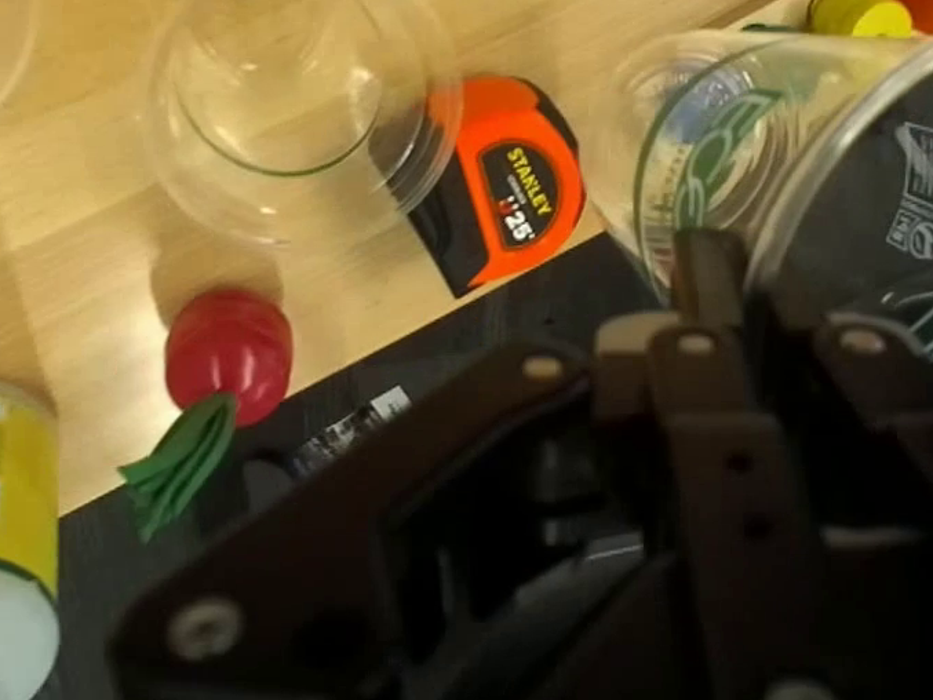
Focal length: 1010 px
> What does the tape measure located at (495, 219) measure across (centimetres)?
approx. 6 centimetres
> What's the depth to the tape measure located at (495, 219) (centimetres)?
approx. 41 centimetres
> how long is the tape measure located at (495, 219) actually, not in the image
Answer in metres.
approx. 0.09 metres
